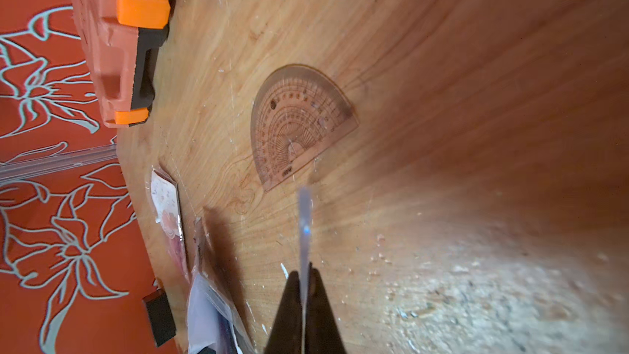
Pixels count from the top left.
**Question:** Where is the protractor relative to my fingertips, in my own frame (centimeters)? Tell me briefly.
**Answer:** The protractor is 0.4 cm left, 3.1 cm up and 7.2 cm forward.

